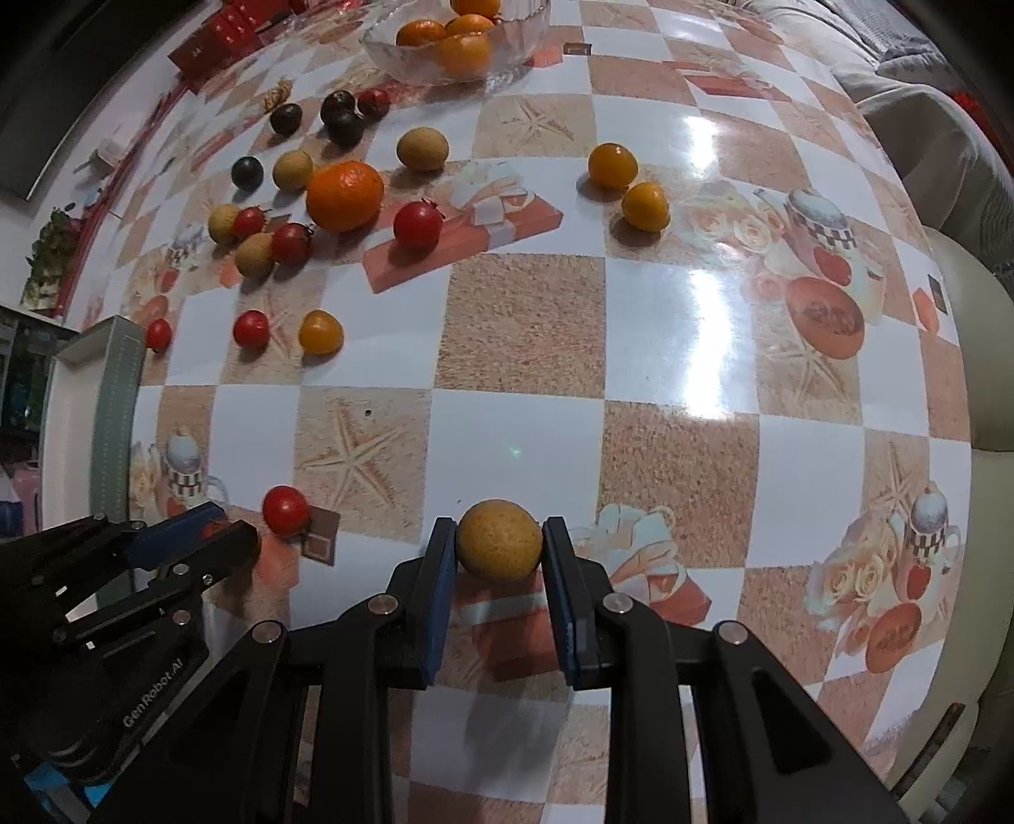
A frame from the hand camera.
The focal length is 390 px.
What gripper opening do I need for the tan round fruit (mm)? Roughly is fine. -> 24 mm
